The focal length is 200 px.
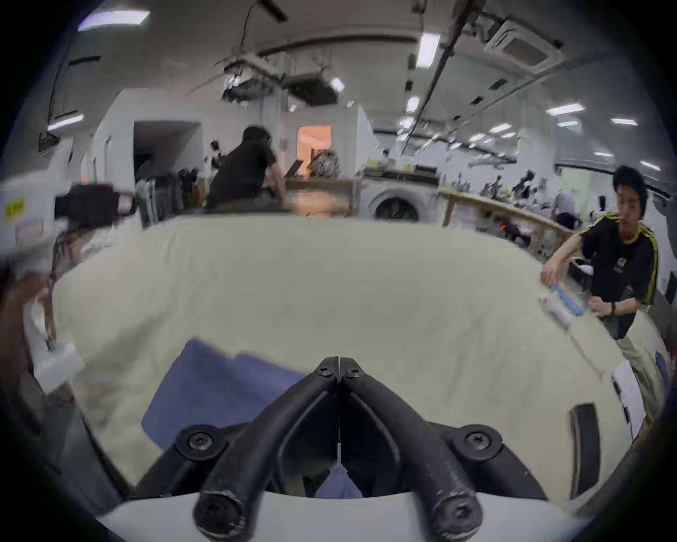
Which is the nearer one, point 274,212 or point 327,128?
point 274,212

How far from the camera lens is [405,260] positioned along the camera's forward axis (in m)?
0.545

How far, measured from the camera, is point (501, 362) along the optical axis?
225mm

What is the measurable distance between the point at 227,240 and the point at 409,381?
27.02 inches

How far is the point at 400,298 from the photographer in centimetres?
38.3

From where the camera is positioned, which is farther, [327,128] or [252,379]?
[327,128]

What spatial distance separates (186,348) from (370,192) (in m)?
1.466

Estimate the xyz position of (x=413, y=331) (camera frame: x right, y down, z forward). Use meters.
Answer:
(0.122, 0.098, 0.301)

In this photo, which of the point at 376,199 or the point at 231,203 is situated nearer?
the point at 231,203

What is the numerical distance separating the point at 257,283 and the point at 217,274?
0.123 metres

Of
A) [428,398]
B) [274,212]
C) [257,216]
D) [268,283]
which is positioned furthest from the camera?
[274,212]

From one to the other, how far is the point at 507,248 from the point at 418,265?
0.634 meters

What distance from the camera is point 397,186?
135.0cm

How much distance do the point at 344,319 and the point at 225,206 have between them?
1057 millimetres

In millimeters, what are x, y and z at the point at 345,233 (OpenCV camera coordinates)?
(25, -146, 762)

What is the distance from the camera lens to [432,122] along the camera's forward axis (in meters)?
5.840

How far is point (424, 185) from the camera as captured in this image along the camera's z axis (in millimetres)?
1300

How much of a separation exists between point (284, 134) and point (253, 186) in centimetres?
597.7

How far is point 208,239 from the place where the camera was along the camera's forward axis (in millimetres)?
640

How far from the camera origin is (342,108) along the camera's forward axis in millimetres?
4942

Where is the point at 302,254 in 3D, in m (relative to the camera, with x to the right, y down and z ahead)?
(-0.101, -0.045, 0.553)

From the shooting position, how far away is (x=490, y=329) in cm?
29.3

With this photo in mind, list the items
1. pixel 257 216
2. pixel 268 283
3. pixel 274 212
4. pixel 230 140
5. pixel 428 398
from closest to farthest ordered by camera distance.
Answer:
pixel 428 398 < pixel 268 283 < pixel 257 216 < pixel 274 212 < pixel 230 140
